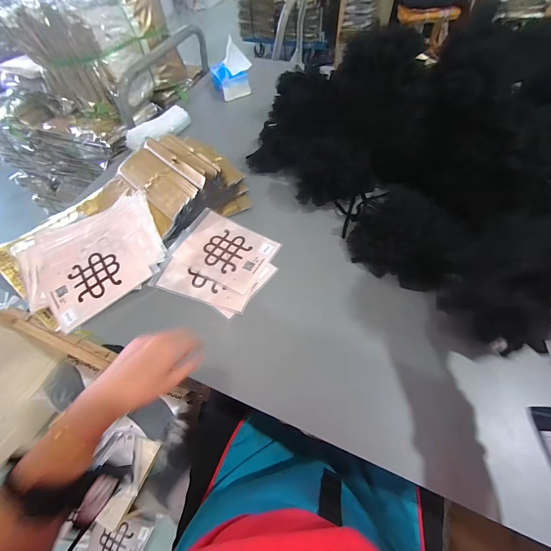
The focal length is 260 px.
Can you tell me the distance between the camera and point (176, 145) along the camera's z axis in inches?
26.03

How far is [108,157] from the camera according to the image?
2.607ft

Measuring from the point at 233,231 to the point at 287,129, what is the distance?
0.296 meters

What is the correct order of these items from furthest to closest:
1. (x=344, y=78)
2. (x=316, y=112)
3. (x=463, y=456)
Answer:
(x=316, y=112) → (x=344, y=78) → (x=463, y=456)

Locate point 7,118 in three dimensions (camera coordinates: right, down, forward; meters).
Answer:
(-0.941, -0.550, 0.900)

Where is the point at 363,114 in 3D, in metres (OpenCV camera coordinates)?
(0.178, -0.324, 0.518)

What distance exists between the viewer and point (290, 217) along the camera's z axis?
63.5 cm

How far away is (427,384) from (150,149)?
0.788 m

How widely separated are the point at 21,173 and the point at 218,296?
134.6 cm

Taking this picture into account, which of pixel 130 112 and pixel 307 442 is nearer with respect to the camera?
pixel 307 442

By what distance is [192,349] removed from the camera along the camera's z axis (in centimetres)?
36.8

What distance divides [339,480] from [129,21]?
1236 mm

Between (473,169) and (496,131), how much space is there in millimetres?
66

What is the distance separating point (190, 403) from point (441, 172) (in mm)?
888

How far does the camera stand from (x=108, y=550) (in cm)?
79.4

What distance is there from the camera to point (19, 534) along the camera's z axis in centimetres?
24.4

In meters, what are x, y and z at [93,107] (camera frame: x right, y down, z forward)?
(-0.569, -0.525, 0.800)

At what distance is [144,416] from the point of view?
0.702 meters

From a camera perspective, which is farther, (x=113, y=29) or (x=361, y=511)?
(x=113, y=29)

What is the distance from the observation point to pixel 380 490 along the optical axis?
1.538ft

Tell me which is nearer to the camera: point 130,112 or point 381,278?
point 381,278

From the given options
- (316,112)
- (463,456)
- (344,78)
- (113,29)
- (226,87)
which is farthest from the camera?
(226,87)

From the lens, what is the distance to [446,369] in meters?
0.435
